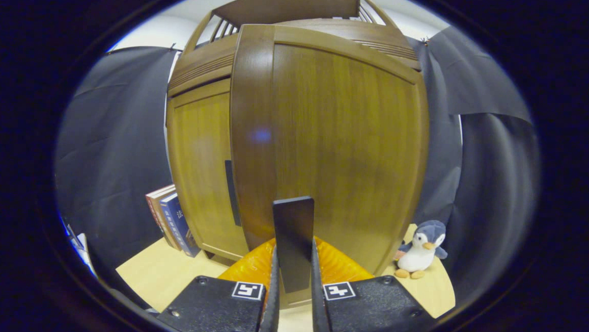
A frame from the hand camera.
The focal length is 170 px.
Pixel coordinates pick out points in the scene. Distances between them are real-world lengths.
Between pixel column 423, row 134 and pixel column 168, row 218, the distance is 71.4 cm.
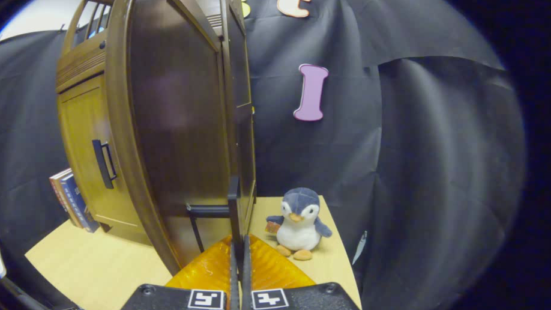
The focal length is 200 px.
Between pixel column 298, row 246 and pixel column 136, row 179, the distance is 49.1 cm.
